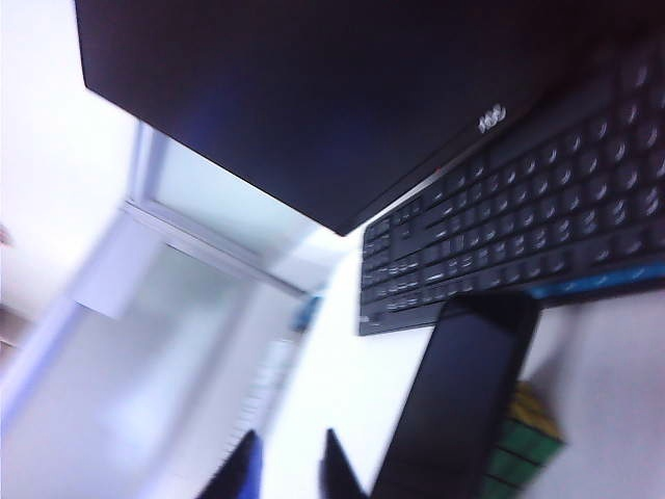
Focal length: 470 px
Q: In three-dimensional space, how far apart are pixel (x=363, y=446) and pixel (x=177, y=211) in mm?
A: Straight line: 618 mm.
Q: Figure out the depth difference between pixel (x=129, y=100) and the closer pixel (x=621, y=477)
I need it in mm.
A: Depth difference is 248 mm.
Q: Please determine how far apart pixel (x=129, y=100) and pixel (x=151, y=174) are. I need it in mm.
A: I'd say 330 mm.
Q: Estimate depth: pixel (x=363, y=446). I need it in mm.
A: Depth: 451 mm.
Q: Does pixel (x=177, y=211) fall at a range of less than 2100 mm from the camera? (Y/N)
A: Y
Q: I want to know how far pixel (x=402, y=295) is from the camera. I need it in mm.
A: About 478 mm.
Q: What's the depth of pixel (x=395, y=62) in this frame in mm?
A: About 327 mm.
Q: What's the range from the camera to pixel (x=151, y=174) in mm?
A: 790 mm.
